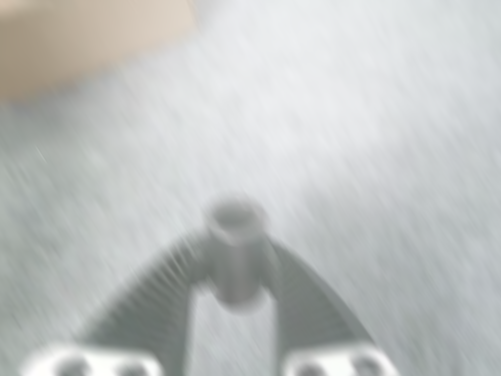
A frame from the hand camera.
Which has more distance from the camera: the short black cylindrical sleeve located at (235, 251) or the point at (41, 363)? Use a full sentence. Of the point at (41, 363) and the short black cylindrical sleeve located at (235, 251), the one with the larger depth is the short black cylindrical sleeve located at (235, 251).
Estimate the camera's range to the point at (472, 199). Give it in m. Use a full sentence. In camera coordinates, the point at (472, 199) has a depth of 0.22 m.
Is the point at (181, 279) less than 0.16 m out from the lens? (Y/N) Y
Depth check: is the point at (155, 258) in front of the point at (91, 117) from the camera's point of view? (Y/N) Y
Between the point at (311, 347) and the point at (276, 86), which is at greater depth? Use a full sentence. Of the point at (311, 347) and the point at (276, 86), the camera is farther from the point at (276, 86).
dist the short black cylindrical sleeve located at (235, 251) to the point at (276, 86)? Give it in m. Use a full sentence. distance from the short black cylindrical sleeve located at (235, 251) to the point at (276, 86) is roughly 0.17 m
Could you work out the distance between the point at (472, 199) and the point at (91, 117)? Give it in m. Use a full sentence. As the crow flies, the point at (472, 199) to the point at (91, 117) is 0.26 m.
